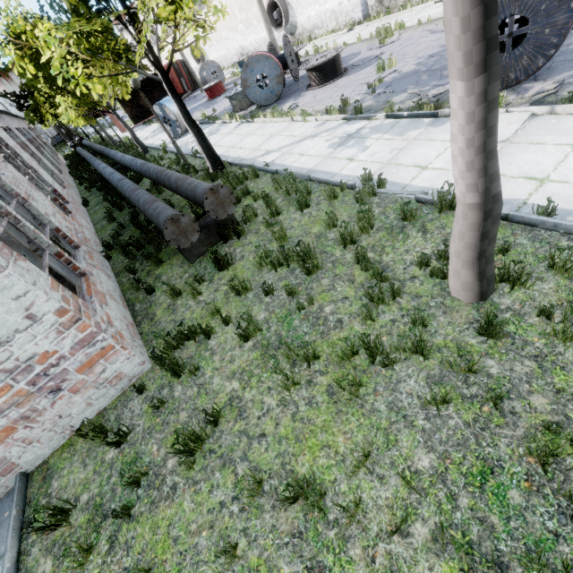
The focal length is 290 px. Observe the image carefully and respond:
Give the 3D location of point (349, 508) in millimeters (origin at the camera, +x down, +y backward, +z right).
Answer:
(2129, -2742, 604)

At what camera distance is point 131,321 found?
6129mm

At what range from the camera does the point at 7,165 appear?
764 cm

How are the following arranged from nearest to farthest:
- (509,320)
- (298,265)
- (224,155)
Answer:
(509,320) → (298,265) → (224,155)

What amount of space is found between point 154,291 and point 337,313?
461 centimetres

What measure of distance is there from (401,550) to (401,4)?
24.6 meters

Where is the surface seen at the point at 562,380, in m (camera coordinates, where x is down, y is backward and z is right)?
(0.91, -2.76, 2.66)

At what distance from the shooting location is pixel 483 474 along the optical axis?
8.34ft

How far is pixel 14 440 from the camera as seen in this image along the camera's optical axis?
4.27m

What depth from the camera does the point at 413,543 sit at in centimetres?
243

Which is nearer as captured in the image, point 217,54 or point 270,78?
point 270,78

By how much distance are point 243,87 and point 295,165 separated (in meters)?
8.55

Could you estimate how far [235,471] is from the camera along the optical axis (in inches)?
133

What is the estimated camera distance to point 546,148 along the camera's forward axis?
194 inches

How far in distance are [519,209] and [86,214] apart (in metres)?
16.1

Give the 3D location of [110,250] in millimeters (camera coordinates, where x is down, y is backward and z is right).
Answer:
(-1218, -9625, -5910)

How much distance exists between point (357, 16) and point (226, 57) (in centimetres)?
1957

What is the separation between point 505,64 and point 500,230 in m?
4.99

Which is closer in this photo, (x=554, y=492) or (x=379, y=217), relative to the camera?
(x=554, y=492)

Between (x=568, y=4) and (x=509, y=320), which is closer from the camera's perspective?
(x=509, y=320)

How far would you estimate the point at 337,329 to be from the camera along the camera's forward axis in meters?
4.13

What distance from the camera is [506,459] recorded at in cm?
255

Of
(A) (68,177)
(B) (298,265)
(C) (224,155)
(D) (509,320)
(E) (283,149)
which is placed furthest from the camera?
(A) (68,177)
